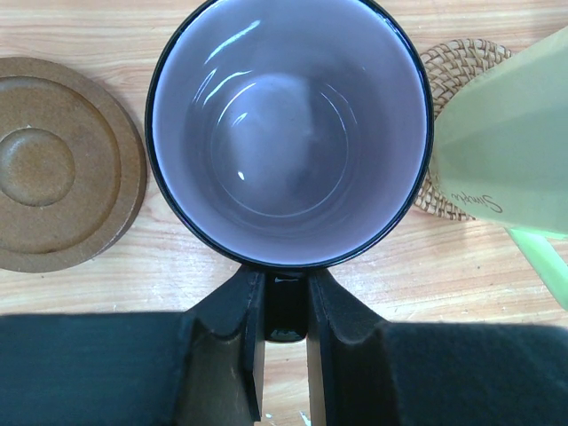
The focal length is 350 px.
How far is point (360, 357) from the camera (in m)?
0.04
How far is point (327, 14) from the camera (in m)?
0.11
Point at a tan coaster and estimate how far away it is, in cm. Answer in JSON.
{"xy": [457, 67], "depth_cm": 20.0}
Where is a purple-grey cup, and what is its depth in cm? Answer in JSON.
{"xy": [288, 133], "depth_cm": 14.2}
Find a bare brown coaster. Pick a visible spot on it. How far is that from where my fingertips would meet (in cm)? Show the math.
Where the fingertips would meet: pixel (287, 259), depth ≈ 14.9 cm
Bare brown coaster: pixel (53, 200), depth ≈ 18.3 cm
Ahead = object depth - fingertip depth = 18.3 - 14.9 = 3.4 cm
Right of the fingertips ≈ -12.5 cm
Down from the fingertips ≈ -2.7 cm
Straight-line distance = sqrt(ahead^2 + right^2 + down^2) = sqrt(3.4^2 + (-12.5)^2 + (-2.7)^2) = 13.2 cm
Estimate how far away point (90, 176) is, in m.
0.18
